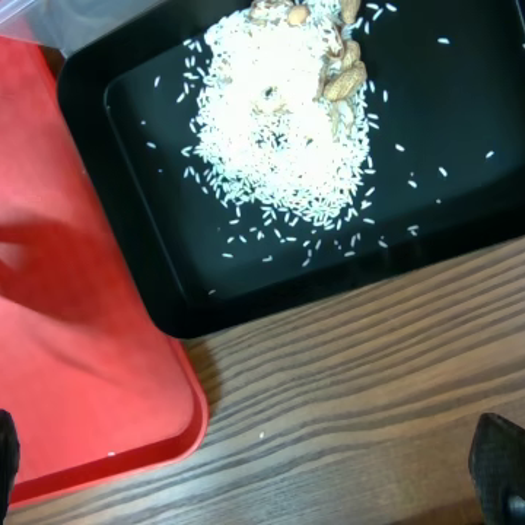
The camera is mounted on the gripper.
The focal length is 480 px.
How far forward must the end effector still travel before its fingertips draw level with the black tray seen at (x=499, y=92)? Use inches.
8.2 inches
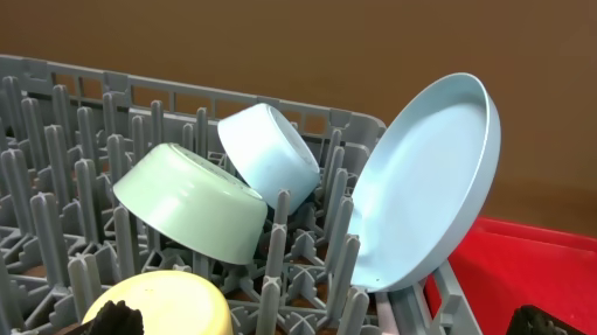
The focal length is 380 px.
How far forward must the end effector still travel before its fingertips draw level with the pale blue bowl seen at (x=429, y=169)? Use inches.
8.8 inches
